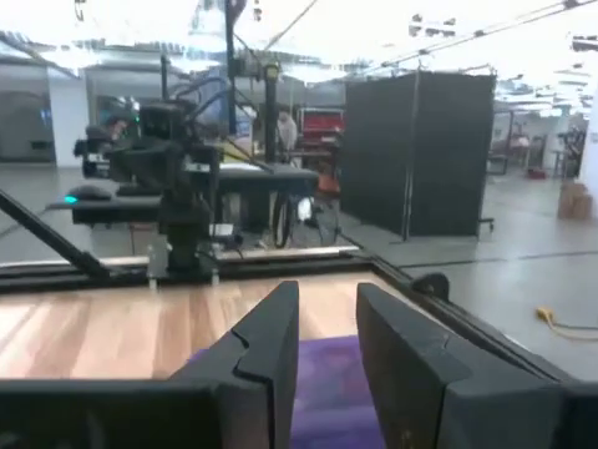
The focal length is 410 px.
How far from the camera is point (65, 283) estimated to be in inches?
26.26

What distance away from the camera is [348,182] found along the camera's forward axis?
202.47 inches

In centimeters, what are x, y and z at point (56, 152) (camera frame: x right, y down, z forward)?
(-251.6, -74.2, 412.6)

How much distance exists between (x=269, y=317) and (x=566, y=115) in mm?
6671

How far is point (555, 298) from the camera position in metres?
3.036

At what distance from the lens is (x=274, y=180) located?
125.4 cm

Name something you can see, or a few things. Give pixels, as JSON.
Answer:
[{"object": "purple box", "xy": [325, 373]}]

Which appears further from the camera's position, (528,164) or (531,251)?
(528,164)

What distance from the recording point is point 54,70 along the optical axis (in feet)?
12.842

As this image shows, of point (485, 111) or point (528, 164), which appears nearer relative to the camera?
point (485, 111)

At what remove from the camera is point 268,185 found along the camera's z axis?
1250mm

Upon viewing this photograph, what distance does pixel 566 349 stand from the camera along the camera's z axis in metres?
2.326

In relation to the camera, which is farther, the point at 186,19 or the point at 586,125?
the point at 586,125

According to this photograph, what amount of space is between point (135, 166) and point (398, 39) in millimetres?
5092

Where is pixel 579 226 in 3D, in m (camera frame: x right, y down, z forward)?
(3.573, 0.025, 5.158)

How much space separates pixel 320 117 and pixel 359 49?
3.012 feet

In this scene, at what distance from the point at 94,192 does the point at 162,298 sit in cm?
63.7

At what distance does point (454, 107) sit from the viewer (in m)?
4.107
